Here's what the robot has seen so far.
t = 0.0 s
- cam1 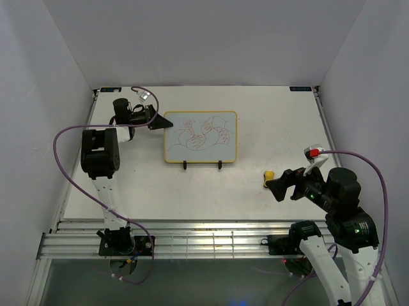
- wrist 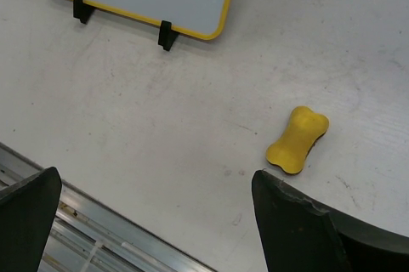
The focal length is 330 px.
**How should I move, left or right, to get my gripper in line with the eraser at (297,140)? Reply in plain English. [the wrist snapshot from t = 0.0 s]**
Right for the eraser at (297,140).

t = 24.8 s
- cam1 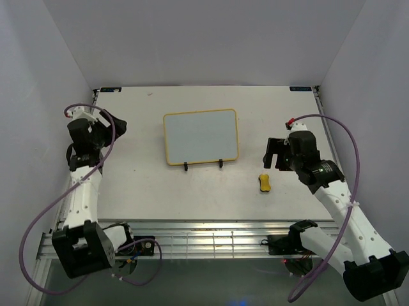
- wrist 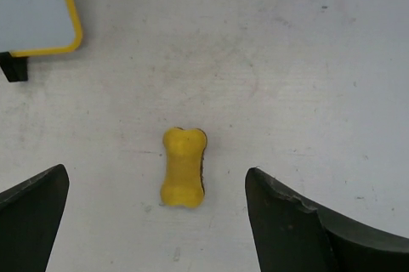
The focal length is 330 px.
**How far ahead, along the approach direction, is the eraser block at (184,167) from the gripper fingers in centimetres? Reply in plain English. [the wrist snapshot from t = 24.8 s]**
Looks like 9.1 cm.

